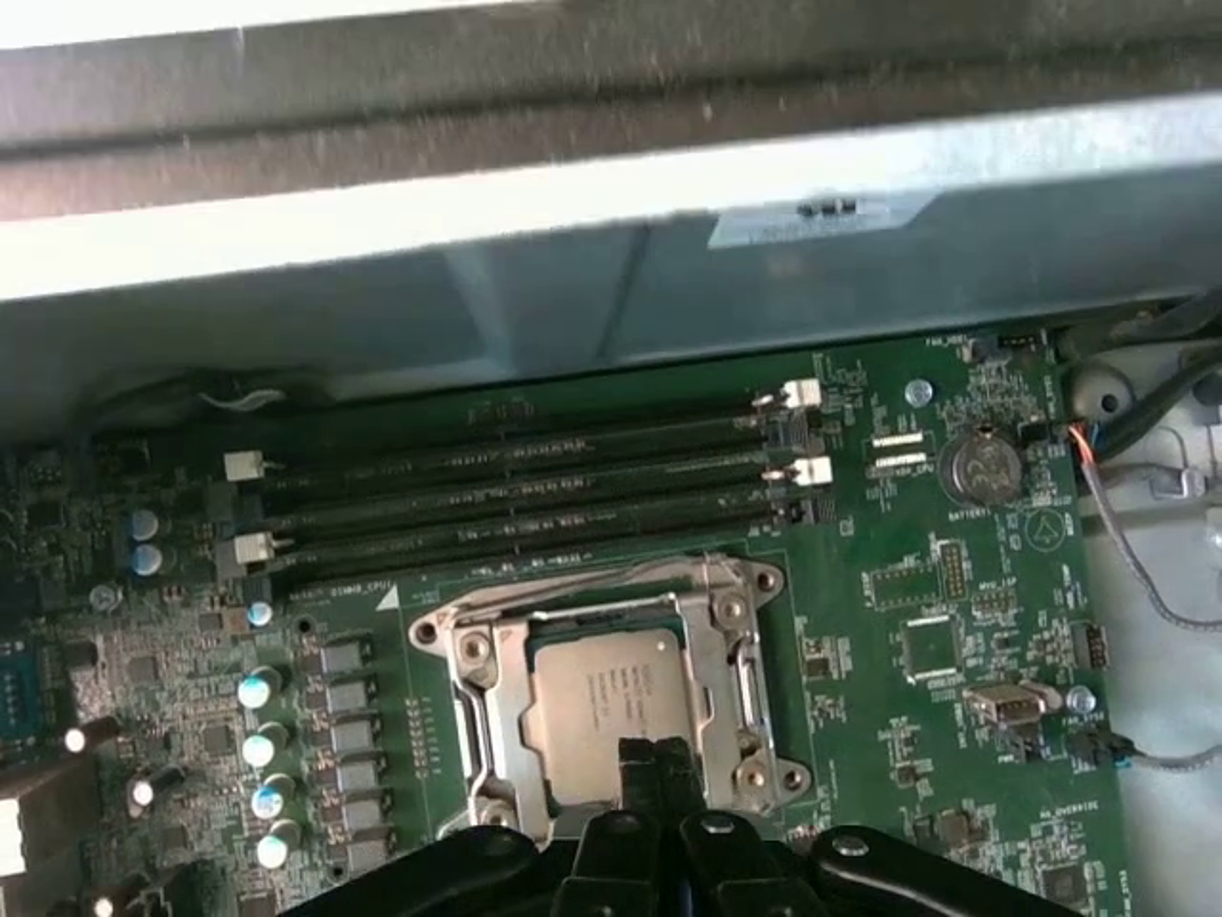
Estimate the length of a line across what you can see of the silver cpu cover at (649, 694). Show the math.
Actual span ≈ 8.3 cm
Edges: (458, 722), (764, 678)
Span in pixels = √((764 - 458)² + (722 - 678)²) = 309 px
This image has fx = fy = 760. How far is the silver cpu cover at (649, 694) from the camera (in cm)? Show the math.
Depth = focal length × actual span / span in pixels = 760 × 8.3 / 309 = 20.4 cm
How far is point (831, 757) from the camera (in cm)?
21.2
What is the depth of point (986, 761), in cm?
21.5
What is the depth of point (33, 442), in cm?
19.5
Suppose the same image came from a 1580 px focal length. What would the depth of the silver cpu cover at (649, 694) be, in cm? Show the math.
Depth = focal length × actual span / span in pixels = 1580 × 8.3 / 309 = 42.4 cm
